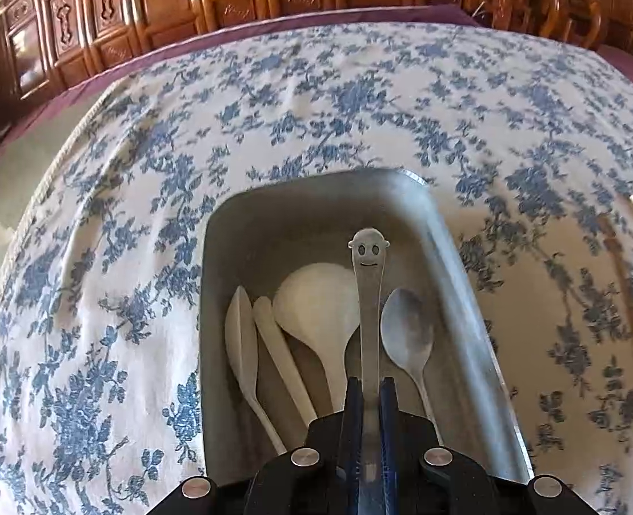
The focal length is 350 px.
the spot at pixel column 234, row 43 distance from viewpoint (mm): 529
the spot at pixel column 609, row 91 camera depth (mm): 371
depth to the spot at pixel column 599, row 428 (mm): 134
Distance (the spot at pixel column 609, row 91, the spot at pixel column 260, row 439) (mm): 650
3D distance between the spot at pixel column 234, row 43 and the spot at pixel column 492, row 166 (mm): 500
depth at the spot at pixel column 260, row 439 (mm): 163
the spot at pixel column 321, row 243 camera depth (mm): 229
